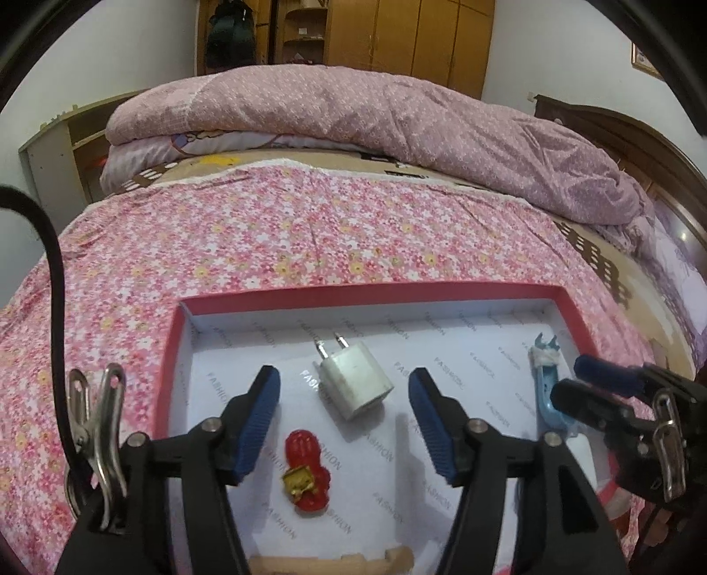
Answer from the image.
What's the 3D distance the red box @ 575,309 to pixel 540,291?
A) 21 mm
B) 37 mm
B
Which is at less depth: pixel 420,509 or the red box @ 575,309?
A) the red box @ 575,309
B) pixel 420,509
B
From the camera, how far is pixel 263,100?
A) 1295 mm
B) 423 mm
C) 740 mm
B
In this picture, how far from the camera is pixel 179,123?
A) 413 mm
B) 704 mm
A
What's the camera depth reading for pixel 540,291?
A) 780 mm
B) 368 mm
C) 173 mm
C
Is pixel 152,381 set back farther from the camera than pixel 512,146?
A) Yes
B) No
B
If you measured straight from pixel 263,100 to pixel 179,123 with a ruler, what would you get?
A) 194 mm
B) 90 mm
A
